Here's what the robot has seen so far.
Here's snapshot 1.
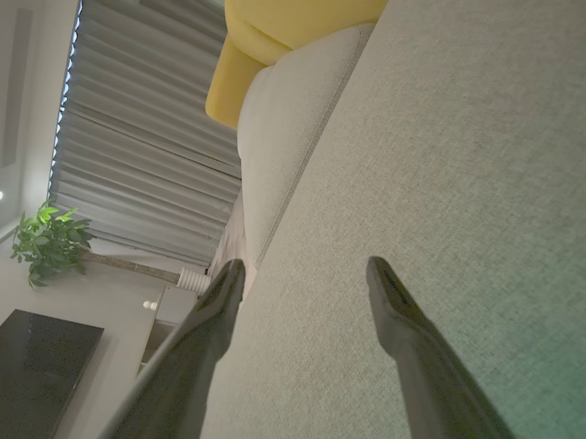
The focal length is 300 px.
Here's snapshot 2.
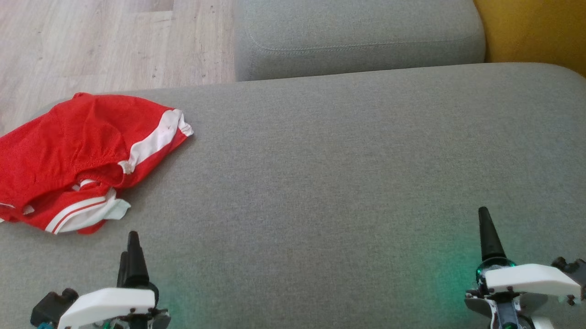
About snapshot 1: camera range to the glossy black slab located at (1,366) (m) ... 2.0
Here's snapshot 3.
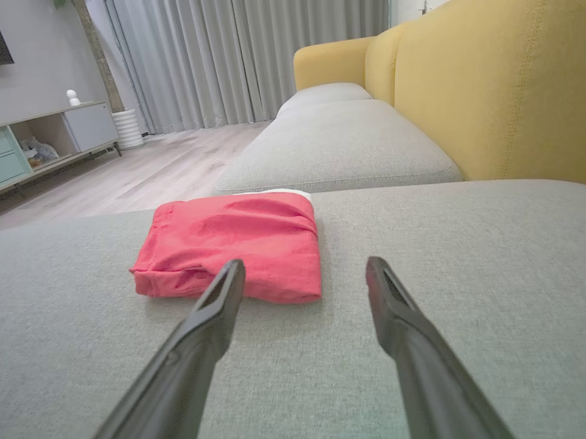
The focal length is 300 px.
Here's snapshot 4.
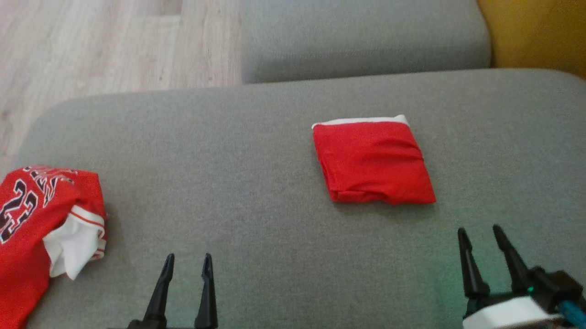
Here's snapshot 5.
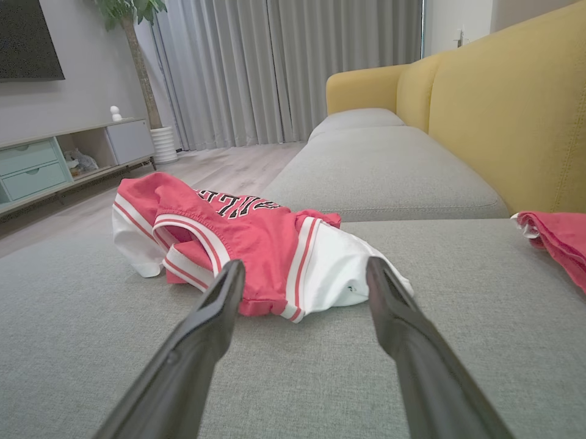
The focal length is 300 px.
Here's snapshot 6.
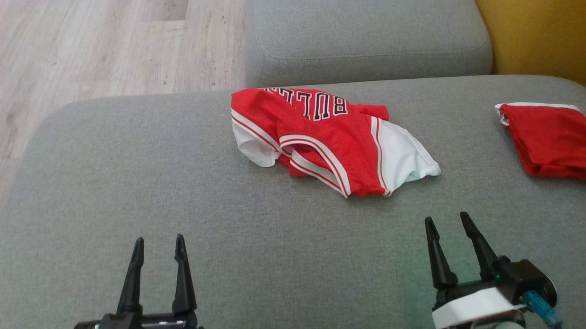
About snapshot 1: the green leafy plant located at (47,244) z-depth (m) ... 2.8
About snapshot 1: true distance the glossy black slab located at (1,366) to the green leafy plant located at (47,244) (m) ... 1.2
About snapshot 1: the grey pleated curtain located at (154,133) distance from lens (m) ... 3.5
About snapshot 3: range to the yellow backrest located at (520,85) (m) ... 0.5
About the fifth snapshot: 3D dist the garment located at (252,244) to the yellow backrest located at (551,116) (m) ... 0.6
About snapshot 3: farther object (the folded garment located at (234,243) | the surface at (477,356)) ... folded garment located at (234,243)
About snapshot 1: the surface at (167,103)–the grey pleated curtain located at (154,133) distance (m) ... 0.4
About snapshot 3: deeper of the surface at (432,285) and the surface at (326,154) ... surface at (326,154)
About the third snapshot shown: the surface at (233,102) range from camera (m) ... 3.6
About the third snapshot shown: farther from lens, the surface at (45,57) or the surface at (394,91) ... surface at (45,57)
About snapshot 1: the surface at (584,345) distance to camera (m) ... 0.1
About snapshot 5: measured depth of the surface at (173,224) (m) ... 0.3
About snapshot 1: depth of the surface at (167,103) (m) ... 3.4
